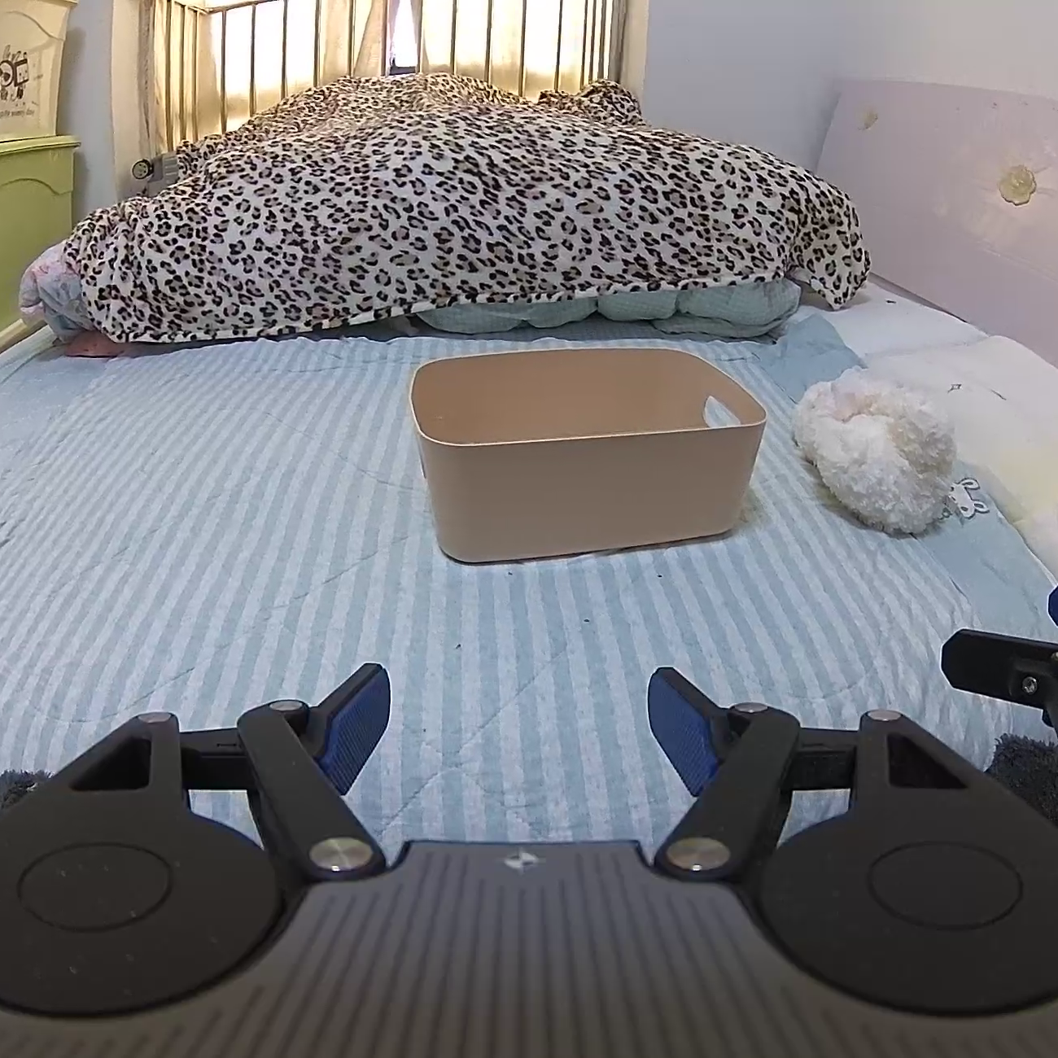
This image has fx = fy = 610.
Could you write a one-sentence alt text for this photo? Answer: A robotic gripper faces a bed with striped bedding, a tan bin, a fluffy white item and a leopard-print blanket heaped at the far end.
What is the distance between the camera and the tan rounded plastic bin at x=586, y=497 (inches)? Round it. Answer: About 18 inches.
Before I do anything, I need to know how wide the tan rounded plastic bin at x=586, y=497 is. Use inches. Round it. Answer: About 11 inches.
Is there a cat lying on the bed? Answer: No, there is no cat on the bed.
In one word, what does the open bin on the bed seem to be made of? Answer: Plastic
